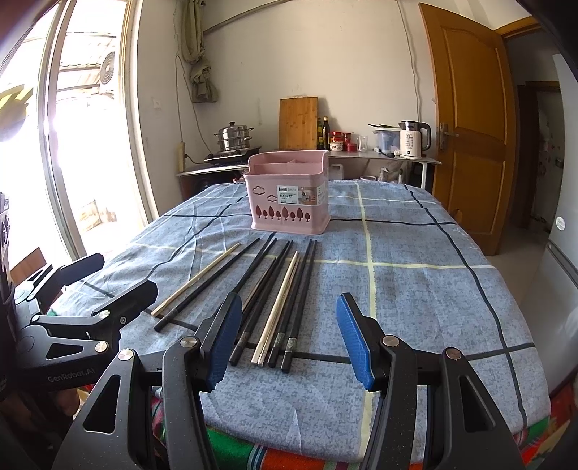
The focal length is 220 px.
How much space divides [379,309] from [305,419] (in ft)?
0.469

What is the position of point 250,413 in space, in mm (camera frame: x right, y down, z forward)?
(-29, 132, 133)

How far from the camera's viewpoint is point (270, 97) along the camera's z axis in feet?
5.043

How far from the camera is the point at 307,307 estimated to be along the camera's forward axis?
0.242 meters

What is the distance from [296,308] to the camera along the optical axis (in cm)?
24.3

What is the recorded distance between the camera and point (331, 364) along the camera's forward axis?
0.569 ft

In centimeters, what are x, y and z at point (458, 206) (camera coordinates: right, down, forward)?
(124.3, -26.3, 124.6)

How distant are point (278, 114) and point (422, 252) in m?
1.694

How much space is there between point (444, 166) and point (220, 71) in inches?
76.33

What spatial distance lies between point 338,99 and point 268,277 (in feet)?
5.478

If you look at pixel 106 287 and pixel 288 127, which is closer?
pixel 106 287

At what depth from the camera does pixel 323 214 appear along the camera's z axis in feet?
1.338

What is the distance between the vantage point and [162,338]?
204 millimetres

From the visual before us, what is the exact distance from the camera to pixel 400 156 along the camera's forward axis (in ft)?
3.917

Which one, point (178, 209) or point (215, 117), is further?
point (215, 117)

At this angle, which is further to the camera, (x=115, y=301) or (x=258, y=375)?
(x=258, y=375)

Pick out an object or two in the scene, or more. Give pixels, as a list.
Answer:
- door (466, 119)

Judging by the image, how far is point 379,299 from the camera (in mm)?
236
